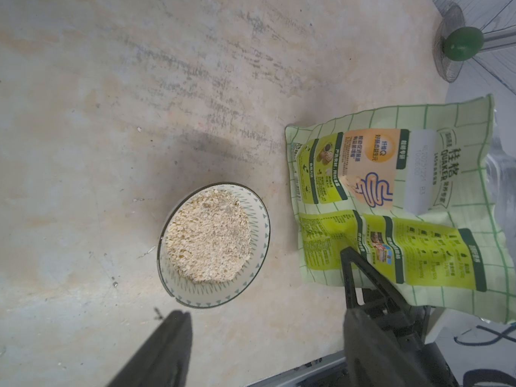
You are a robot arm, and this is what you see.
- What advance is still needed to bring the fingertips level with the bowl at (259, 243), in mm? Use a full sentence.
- The forward offset of the bowl at (259, 243) from the gripper's fingertips along the gripper's axis is 155mm.
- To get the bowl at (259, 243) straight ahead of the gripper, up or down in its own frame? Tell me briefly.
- Go down.
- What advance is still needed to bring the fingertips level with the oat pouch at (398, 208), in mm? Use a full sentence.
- The forward offset of the oat pouch at (398, 208) from the gripper's fingertips along the gripper's axis is 126mm.
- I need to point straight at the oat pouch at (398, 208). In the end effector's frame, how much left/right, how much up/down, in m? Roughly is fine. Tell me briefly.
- You'd move 0.12m right and 0.04m down.
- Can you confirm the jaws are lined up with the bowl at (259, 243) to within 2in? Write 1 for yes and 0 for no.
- 0
